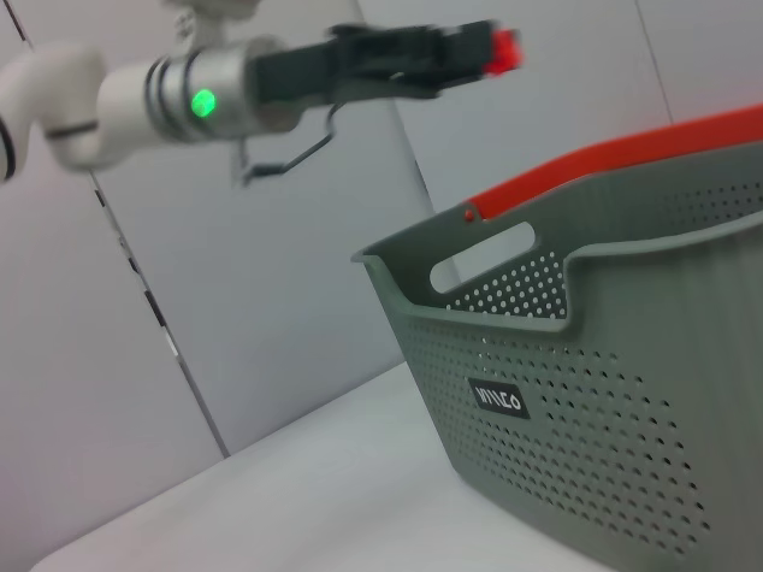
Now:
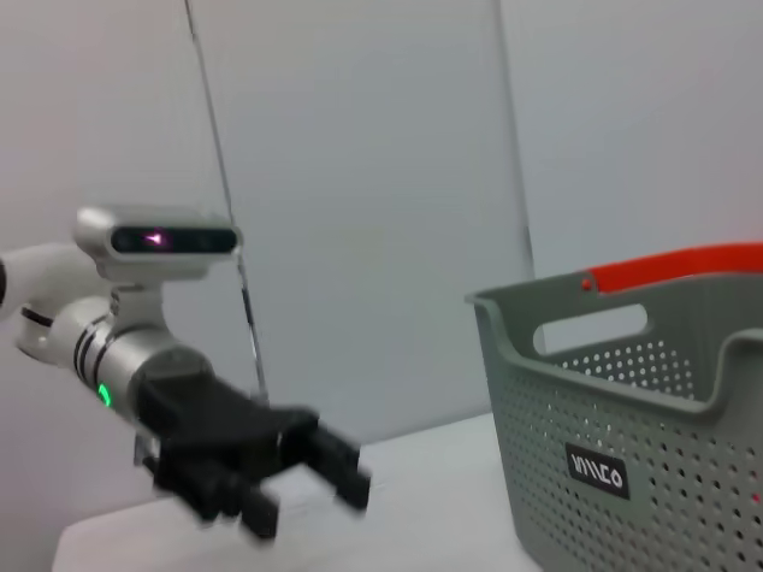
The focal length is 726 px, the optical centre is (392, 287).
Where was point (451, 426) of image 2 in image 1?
[386, 374]
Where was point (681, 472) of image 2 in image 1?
[564, 386]
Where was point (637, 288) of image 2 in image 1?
[518, 207]
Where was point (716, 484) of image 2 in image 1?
[594, 391]
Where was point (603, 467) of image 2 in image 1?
[502, 394]
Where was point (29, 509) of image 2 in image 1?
out of view
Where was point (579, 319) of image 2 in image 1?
[484, 243]
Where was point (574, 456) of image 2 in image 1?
[478, 389]
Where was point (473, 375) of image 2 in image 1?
hidden
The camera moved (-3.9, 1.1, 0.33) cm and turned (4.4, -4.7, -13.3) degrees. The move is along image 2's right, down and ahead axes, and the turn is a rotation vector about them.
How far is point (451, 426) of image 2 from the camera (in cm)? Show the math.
Same point in image 1: (386, 374)
Lens distortion: small
Without the rotation = (386, 374) rotated by (-4.4, 4.7, 13.3) degrees = (419, 434)
Parallax in x = 419 − 451 = -32 px
Pixels from centre = 419 − 392 = 27 px
Depth = (focal length × move right − pixels from centre × move ahead) ÷ parallax = (726 × (-3.9) − 27 × 0.33) ÷ (-32) = (-2831.4 − 8.91) ÷ (-32) = -2840.31 ÷ (-32) = 88.8 cm
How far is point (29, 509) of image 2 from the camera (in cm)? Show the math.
Same point in image 1: out of view, so can't triangulate
Depth by eye ≈ 77.9 cm
